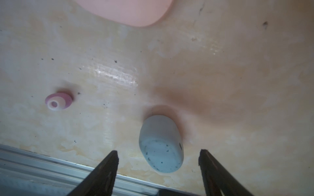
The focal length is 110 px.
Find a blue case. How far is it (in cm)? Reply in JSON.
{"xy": [161, 144], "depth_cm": 9.8}
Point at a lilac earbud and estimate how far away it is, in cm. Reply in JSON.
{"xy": [58, 101], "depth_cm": 9.8}
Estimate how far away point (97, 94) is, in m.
0.111
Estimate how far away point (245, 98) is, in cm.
10.3
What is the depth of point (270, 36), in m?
0.080
